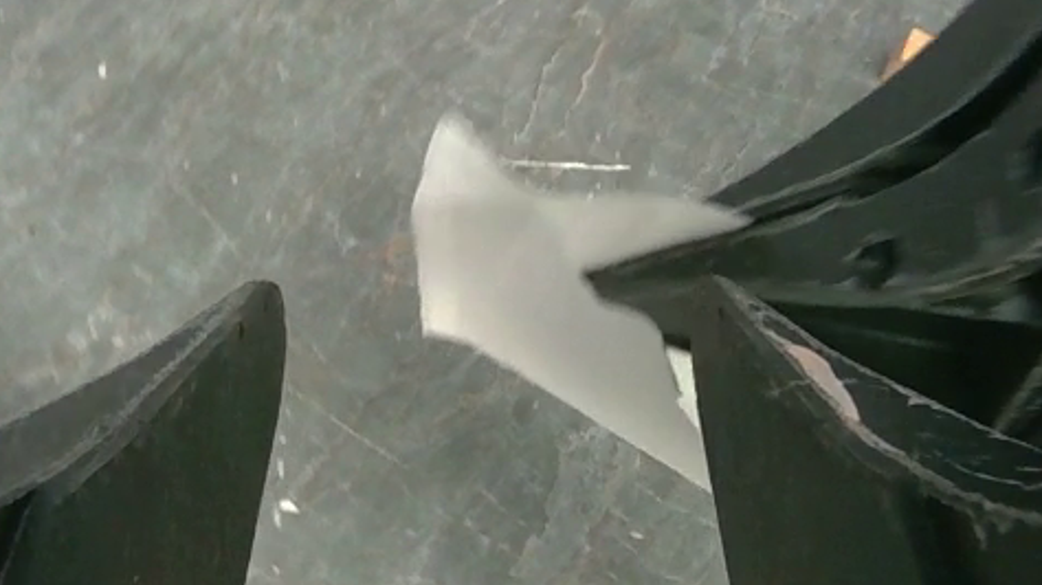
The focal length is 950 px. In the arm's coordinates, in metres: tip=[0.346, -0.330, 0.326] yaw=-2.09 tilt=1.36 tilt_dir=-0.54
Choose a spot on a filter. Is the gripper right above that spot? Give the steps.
Filter: at (517, 293)
Going straight down, the gripper lands at: (426, 542)
Error right in the image ≈ 0.009 m
Error up in the image ≈ 0.014 m
Image right, in the arm's axes = (cos(yaw), sin(yaw)) = (cos(-2.09), sin(-2.09)) = (-0.496, -0.868)
Image up, in the arm's axes = (-sin(yaw), cos(yaw)) = (0.868, -0.496)
Move = error right × image right + error up × image up = 0.009 × (-0.496, -0.868) + 0.014 × (0.868, -0.496) = (0.008, -0.015) m
New position = tip + move = (0.346, -0.330) + (0.008, -0.015) = (0.354, -0.345) m
Distance to move = √(0.008² + (-0.015)²) = 0.017 m
Lined up (within 0.02 m)? 0.017 < 0.02, so yes
